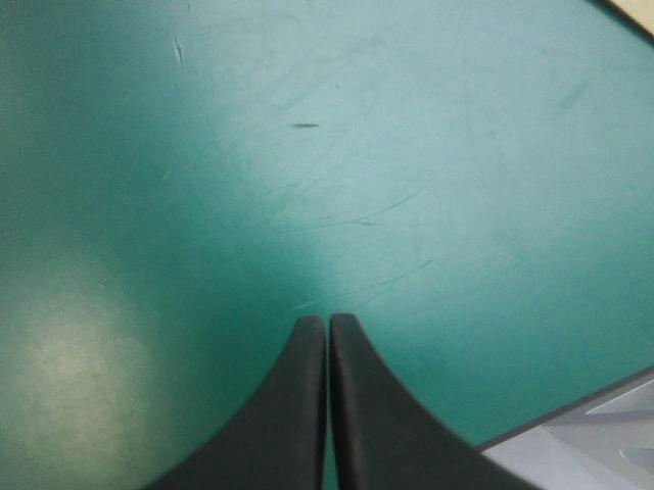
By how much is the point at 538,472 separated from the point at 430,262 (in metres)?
0.083

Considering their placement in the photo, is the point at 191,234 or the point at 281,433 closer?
the point at 281,433

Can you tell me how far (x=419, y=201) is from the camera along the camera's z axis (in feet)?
0.606

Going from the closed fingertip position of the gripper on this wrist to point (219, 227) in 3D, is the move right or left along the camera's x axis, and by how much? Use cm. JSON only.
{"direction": "left", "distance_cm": 3.8}

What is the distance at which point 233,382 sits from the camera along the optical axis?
0.175m

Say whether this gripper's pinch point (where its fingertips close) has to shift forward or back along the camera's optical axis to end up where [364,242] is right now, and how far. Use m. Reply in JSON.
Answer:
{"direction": "forward", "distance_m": 0.062}

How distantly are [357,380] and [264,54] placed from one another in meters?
0.133

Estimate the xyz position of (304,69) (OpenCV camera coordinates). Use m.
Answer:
(-0.007, -0.055, 0.184)

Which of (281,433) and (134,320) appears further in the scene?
(134,320)

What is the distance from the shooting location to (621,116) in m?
0.192

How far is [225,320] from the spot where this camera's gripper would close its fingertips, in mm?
67

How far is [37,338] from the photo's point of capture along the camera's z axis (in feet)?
0.560

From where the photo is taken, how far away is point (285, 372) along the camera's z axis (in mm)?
89

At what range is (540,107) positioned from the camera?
0.624 feet

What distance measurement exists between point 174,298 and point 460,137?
0.118 metres

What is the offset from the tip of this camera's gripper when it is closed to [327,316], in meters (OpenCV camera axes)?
(0.000, 0.003, 0.059)

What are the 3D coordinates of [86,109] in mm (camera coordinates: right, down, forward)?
(-82, -38, 176)

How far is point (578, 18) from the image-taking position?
19.3 centimetres

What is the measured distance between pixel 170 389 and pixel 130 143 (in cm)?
8.6

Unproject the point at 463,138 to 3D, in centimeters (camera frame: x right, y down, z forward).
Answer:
(5.2, -3.0, 18.7)

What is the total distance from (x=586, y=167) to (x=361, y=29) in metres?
0.098

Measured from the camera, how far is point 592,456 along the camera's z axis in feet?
0.604

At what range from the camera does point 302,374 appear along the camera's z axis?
88mm

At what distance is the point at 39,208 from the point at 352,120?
0.112 metres

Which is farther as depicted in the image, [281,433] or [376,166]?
[376,166]
